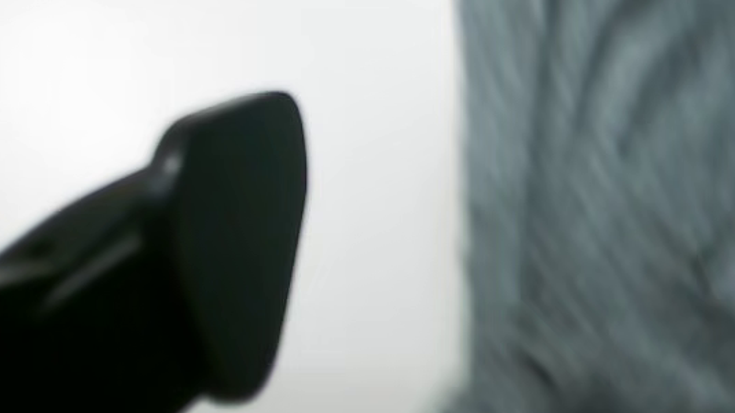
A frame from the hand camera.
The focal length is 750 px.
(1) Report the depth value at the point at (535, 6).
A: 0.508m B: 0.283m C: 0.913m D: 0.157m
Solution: B: 0.283m
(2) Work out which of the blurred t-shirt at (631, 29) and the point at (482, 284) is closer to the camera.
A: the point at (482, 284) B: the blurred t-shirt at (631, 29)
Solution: A: the point at (482, 284)
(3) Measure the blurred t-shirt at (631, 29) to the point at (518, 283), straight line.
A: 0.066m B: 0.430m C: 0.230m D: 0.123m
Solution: D: 0.123m
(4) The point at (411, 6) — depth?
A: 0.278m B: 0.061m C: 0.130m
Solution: A: 0.278m
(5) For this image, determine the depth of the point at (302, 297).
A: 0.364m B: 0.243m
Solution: B: 0.243m
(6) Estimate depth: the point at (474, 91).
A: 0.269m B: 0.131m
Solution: A: 0.269m
